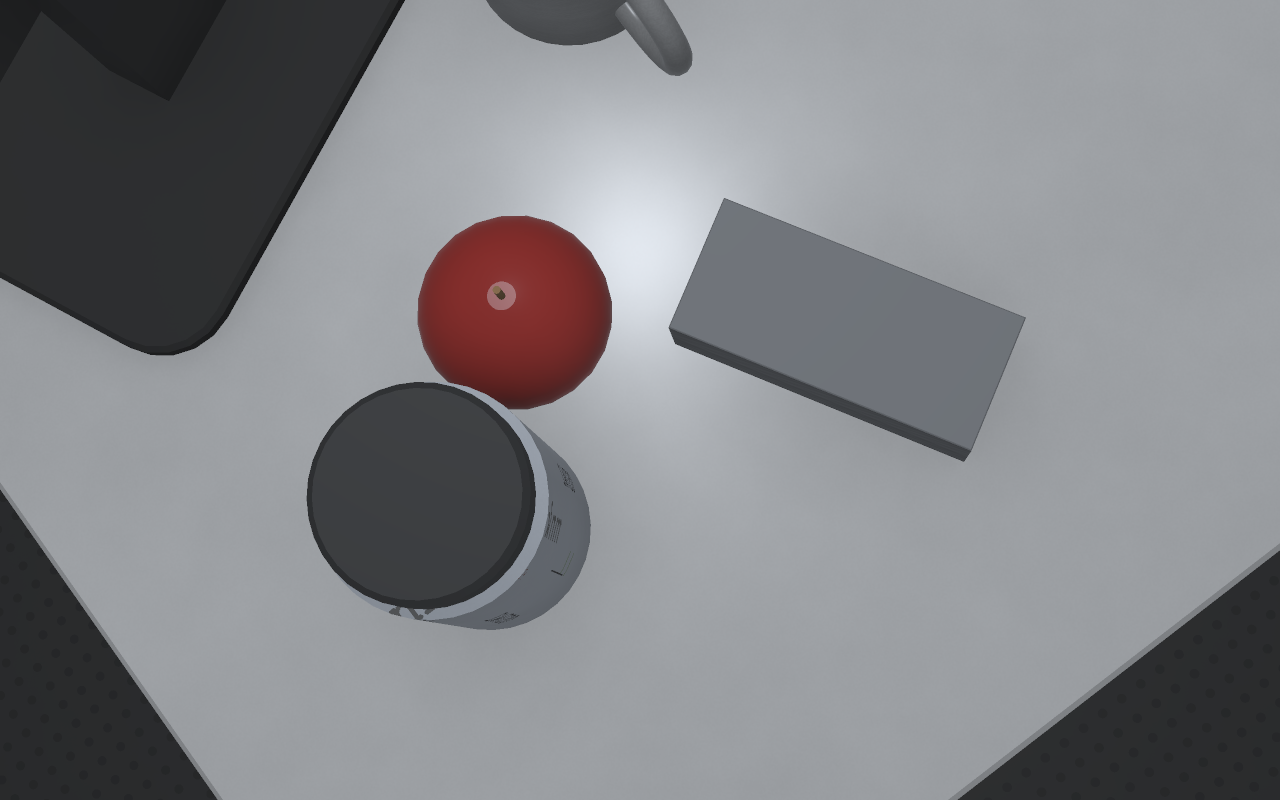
Distance of the block located at column 845, row 329 from the lens (centimeters)? No need to be exact. 66
What depth does the camera see the jar located at column 447, row 508 at (centimeters)? No need to be exact. 56
Along the viewing direction, how far away is the spot at pixel column 30, row 693 (centimeters)? No need to be exact. 149
quick q: the spot at pixel column 244, row 37 under 170 centimetres from the cam? True or false? true
